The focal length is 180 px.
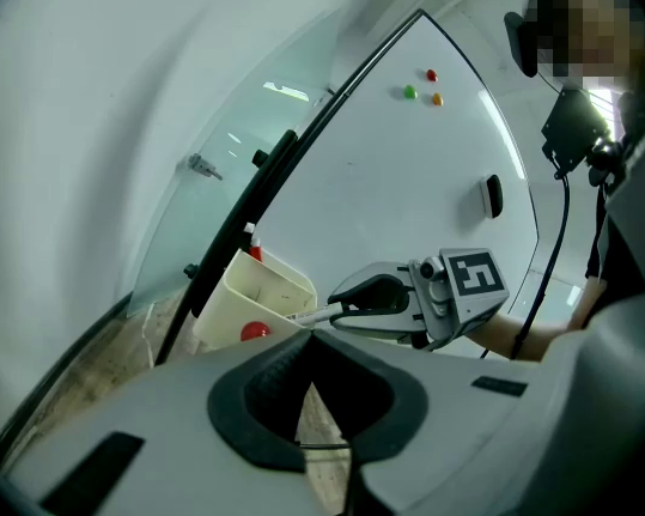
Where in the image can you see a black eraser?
(491, 196)

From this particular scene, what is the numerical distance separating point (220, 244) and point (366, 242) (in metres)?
0.231

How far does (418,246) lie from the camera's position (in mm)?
344

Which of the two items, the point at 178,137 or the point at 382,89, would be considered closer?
the point at 382,89

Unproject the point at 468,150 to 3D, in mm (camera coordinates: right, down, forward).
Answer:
(350, -242, 319)

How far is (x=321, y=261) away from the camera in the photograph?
11.52 inches

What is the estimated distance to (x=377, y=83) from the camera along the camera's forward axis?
8.83 inches

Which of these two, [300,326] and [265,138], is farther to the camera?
[265,138]

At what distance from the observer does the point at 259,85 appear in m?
0.677

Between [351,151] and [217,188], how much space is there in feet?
2.957

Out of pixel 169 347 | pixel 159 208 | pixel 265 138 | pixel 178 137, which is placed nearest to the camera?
pixel 169 347

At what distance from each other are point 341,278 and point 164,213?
0.898m

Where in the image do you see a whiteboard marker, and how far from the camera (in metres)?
[311, 316], 0.198 metres

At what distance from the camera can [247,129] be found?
0.794 m

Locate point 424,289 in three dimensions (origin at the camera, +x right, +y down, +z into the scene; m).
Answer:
(0.119, 0.038, 0.199)

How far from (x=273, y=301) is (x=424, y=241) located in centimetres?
30.8

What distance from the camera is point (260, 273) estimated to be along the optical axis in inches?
8.55

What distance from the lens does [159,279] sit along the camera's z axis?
2.895 feet

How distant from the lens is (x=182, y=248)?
0.878 m
